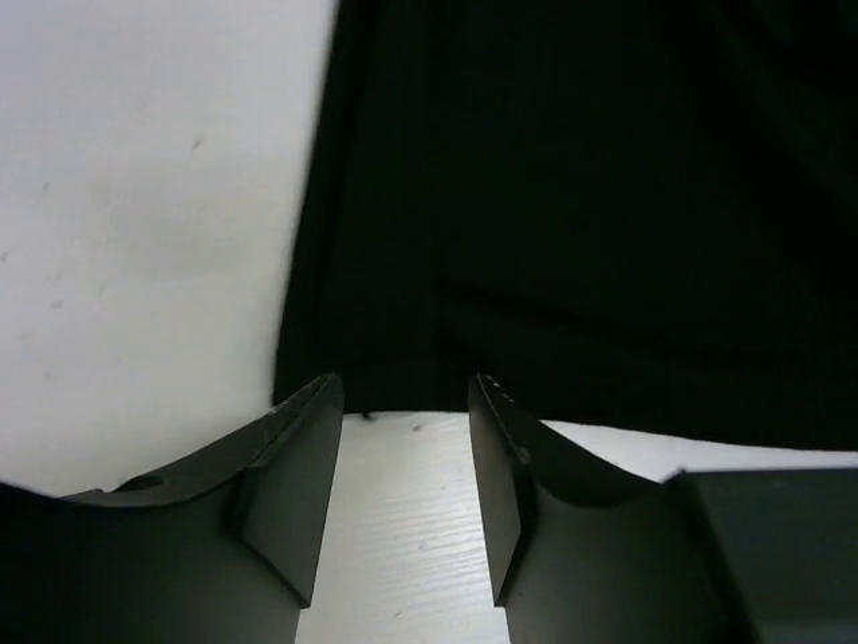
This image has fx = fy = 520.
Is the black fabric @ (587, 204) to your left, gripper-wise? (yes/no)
No

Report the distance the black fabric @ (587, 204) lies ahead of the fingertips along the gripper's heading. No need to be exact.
4 in

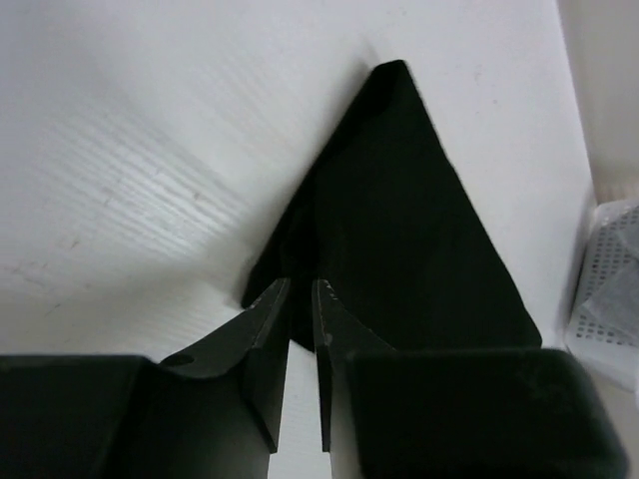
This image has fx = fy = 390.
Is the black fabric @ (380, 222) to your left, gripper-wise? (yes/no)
No

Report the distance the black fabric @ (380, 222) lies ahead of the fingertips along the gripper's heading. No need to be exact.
3 in

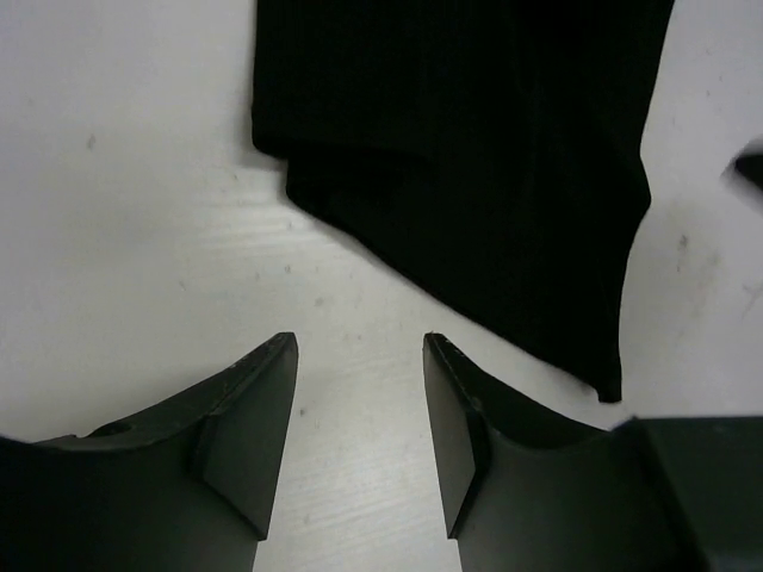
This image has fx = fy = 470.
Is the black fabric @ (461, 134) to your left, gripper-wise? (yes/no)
No

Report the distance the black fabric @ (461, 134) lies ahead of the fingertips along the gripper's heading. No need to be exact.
5 in

